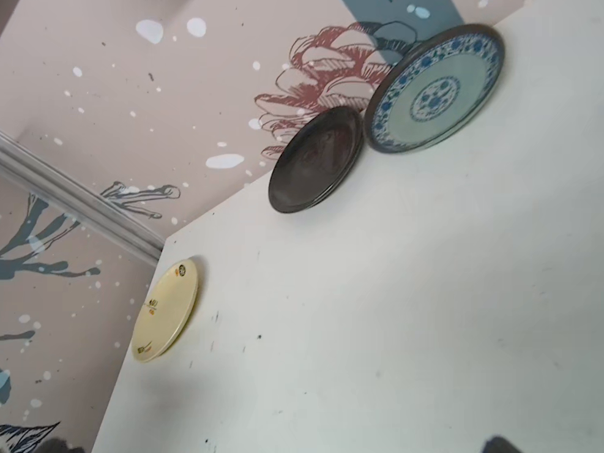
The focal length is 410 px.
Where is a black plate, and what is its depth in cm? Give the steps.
Pixel: (320, 155)
Endpoints: (277, 210), (356, 110)
Size in the image = √((356 - 277)² + (210 - 110)²) = 127 px
Physical size ≈ 14.8 cm
Depth = focal length × physical size / size in the image = 410 × 14.8 / 127 = 47.8 cm
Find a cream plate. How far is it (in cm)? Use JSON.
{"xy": [165, 313], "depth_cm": 62.6}
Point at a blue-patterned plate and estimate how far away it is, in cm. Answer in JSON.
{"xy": [439, 86], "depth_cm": 42.8}
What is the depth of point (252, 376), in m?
0.413
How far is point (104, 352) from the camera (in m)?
0.707
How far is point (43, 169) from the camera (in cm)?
70.6
